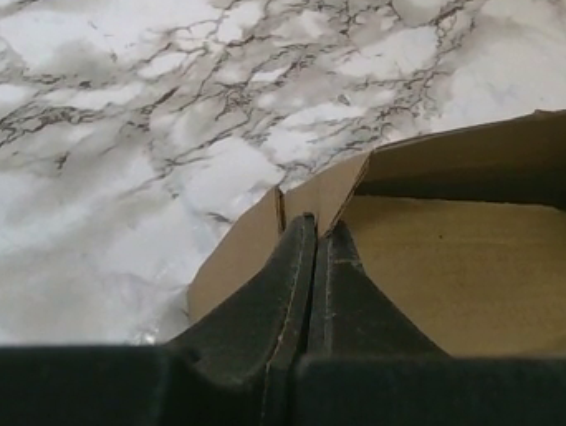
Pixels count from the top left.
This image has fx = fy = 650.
Estimate the camera's range to the surface at x=459, y=120.
Answer: The surface at x=459, y=120 sits about 336 millimetres away.
So how far is the surface at x=429, y=166 from the surface at x=480, y=100?
Answer: Straight line: 196 millimetres.
Who's farther from the camera here, the surface at x=40, y=96 or the surface at x=268, y=329?
Answer: Probably the surface at x=40, y=96.
So how far away from us is the surface at x=480, y=100 in this picture?
Answer: Looks like 347 millimetres.
distance from camera to the surface at x=174, y=154?
Answer: It's about 271 millimetres away.
What is the depth value of the surface at x=288, y=130?
Answer: Roughly 296 millimetres from the viewpoint.
